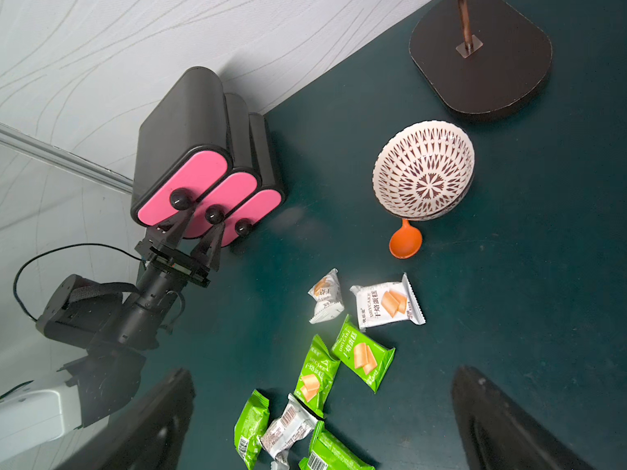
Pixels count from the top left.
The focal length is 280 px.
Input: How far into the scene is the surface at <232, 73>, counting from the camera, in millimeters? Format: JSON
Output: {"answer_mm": 550}
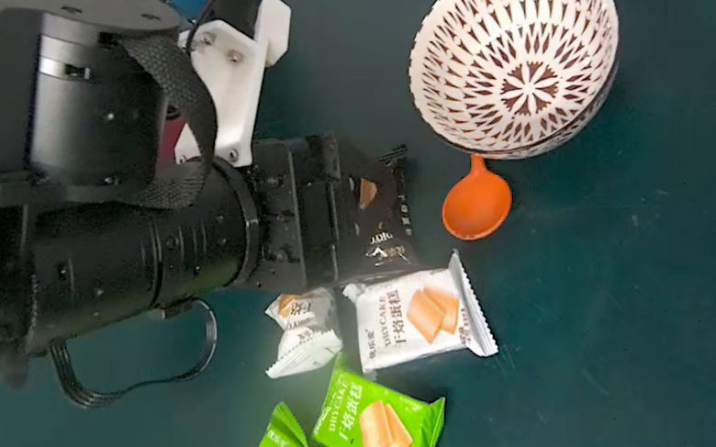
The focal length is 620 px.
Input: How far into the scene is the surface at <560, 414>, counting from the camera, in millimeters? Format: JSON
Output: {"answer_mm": 334}
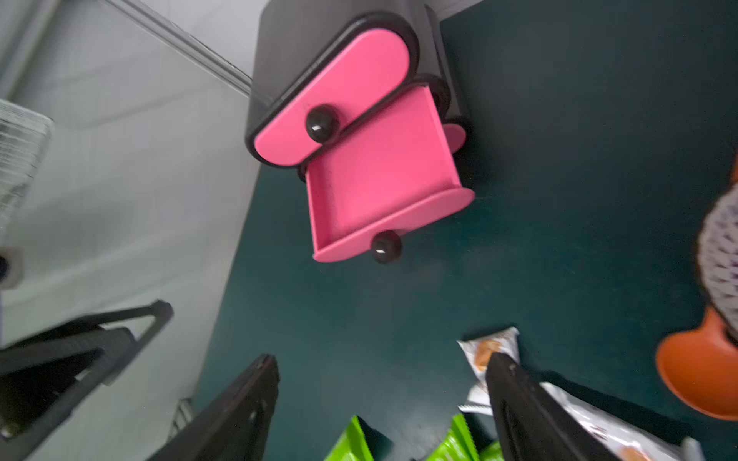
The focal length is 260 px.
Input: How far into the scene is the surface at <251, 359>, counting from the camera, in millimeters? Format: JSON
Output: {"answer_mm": 467}
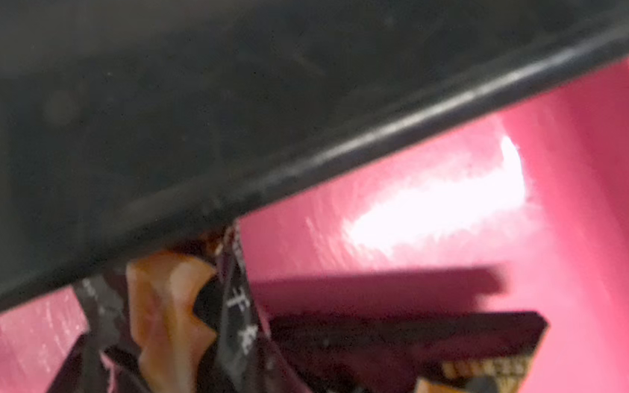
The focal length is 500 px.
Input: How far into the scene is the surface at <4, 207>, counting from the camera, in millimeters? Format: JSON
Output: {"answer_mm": 70}
